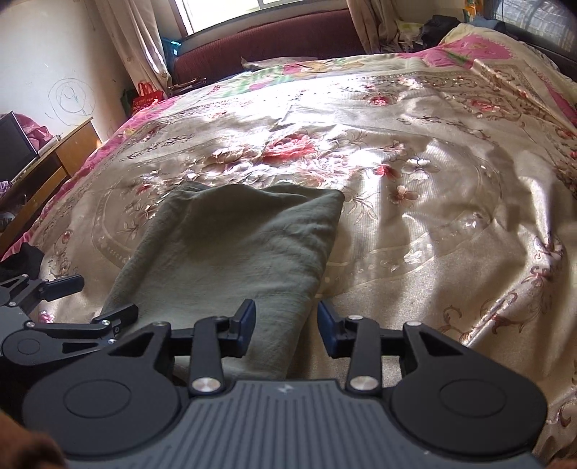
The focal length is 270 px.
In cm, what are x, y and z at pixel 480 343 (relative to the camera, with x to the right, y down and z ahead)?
(13.9, 7.1, 14.5)

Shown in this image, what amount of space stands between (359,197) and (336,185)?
0.037 metres

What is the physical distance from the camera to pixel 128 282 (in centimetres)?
22.1

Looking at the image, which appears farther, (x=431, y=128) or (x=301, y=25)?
(x=301, y=25)

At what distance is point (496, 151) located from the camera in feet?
1.013

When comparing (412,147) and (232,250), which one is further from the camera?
(412,147)

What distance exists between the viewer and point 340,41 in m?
1.581

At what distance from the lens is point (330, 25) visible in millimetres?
1511

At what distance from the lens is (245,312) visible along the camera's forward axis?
0.109m

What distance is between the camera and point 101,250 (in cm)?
34.7

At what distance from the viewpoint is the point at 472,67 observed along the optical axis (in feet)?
1.686

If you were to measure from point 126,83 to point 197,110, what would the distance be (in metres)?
2.074

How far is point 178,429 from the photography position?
4.1 centimetres

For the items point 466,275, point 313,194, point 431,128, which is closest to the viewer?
point 466,275

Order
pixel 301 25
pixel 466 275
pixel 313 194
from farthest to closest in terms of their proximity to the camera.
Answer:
pixel 301 25 → pixel 313 194 → pixel 466 275

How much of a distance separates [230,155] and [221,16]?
2.248m

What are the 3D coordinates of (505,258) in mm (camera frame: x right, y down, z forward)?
(207, 14, 190)

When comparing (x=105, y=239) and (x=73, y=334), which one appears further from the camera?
(x=105, y=239)

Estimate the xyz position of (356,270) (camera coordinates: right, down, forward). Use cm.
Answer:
(6.3, 2.3, 23.2)

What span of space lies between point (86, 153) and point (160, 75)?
1.088 meters

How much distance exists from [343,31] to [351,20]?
0.120 meters

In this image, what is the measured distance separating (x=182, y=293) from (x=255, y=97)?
0.698m

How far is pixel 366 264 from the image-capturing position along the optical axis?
0.765 ft
